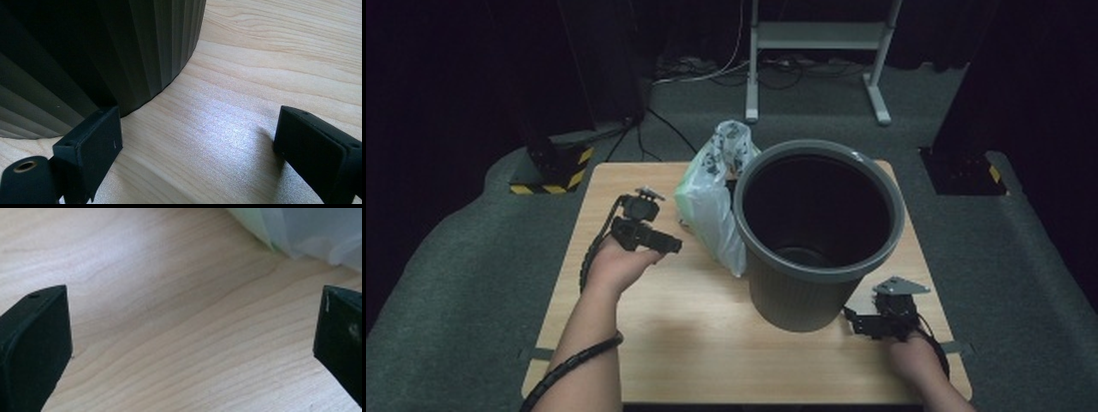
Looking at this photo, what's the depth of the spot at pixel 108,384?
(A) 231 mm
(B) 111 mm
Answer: A
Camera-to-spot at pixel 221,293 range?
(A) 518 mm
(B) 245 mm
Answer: B
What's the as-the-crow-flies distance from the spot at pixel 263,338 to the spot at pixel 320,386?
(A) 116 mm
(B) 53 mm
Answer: B
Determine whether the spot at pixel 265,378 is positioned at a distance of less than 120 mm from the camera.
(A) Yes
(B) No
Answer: B
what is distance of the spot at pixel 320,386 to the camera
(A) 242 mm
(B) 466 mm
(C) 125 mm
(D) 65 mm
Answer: A
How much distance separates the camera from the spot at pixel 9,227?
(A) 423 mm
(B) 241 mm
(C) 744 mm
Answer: B
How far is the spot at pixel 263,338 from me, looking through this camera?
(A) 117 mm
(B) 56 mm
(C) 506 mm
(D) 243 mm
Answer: D
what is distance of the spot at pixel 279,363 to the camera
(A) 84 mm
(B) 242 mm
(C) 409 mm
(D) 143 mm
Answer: B
